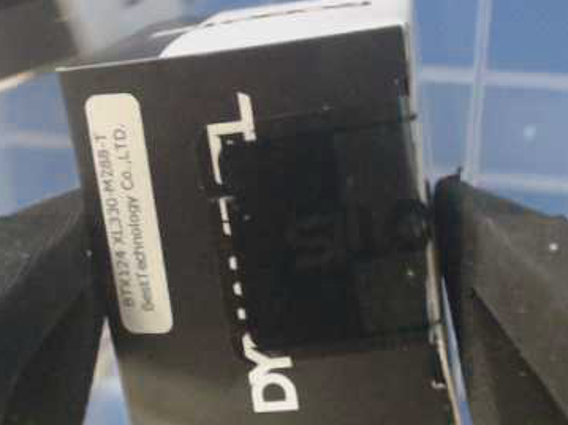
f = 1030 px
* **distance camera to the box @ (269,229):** 0.123 m
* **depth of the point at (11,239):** 0.119 m
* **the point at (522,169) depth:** 0.222 m
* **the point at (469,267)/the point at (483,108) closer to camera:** The point at (469,267)
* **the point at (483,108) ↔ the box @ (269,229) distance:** 0.108 m
